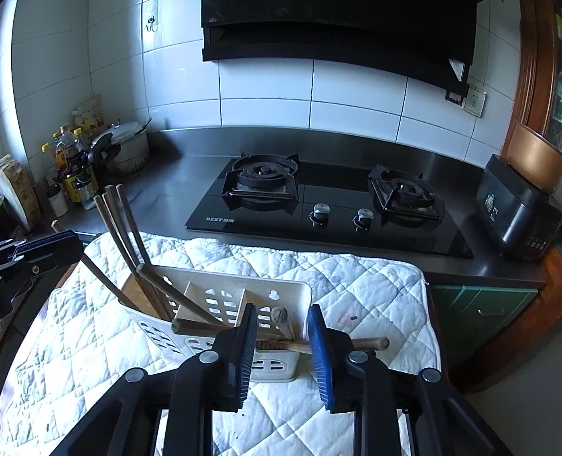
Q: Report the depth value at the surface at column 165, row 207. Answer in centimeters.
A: Looks like 63.2 centimeters.
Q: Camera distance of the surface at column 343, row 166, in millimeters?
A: The camera is 869 millimeters from the surface at column 343, row 166.
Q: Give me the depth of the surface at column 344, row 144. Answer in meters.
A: The depth is 0.837 meters.
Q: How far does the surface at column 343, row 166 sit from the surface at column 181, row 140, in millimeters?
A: They're about 639 millimeters apart.
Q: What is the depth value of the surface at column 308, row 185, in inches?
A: Looks like 29.1 inches.
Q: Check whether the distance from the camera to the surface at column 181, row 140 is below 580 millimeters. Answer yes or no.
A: no
